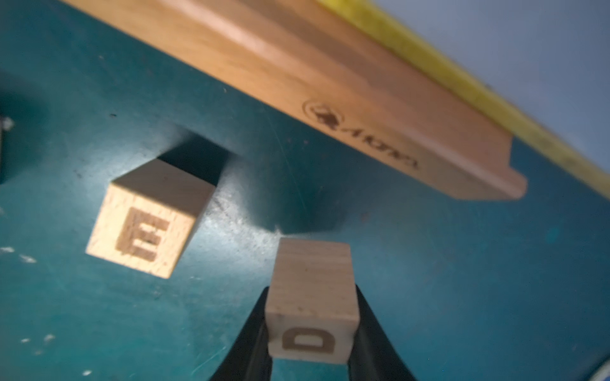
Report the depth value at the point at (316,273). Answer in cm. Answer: 8.3 cm.
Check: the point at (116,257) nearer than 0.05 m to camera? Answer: No.
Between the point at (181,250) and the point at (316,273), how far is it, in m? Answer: 0.055 m.
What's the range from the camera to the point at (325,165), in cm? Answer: 11.3 cm.
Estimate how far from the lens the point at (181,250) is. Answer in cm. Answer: 8.6 cm.
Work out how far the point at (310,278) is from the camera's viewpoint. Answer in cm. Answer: 8.1 cm.
